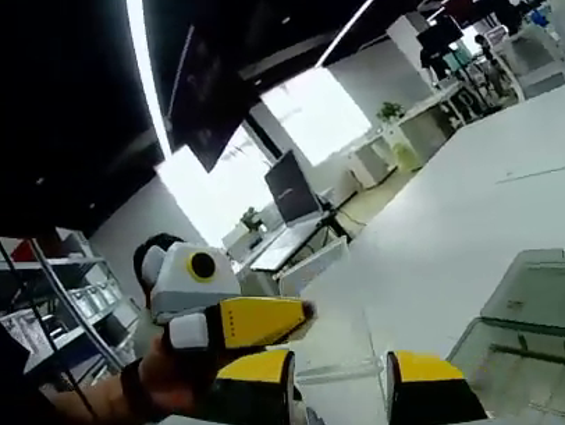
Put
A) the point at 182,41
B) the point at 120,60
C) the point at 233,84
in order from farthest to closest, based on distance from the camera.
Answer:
1. the point at 182,41
2. the point at 120,60
3. the point at 233,84

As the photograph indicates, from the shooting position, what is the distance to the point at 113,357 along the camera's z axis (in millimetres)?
1698

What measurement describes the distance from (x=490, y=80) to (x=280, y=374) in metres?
5.14

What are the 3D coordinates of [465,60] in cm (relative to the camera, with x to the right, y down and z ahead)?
(244.8, -218.3, 311.5)

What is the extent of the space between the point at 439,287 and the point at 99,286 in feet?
10.01

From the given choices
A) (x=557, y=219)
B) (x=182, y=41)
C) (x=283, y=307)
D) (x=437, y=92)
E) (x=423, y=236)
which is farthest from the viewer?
(x=437, y=92)

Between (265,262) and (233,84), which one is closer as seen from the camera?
(233,84)

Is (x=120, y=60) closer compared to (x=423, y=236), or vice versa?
(x=423, y=236)

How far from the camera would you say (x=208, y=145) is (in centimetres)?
116.6

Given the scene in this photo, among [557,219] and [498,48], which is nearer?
[557,219]

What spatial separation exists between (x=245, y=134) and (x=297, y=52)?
5.372ft

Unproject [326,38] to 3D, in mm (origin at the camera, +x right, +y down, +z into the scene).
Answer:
(650, -3041, 4442)

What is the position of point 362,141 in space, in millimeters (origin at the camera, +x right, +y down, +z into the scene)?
(1357, -1238, 4840)

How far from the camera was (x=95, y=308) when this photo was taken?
82.12 inches

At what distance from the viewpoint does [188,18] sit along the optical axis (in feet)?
8.05

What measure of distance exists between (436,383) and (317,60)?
6103 millimetres

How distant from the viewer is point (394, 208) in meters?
0.89

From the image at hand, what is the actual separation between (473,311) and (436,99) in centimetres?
392.7

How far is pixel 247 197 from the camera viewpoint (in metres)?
4.73

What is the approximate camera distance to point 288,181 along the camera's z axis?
1.08m

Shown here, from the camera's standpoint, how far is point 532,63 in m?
1.28

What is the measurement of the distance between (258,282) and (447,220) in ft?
6.05

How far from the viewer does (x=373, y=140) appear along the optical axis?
4.52 meters
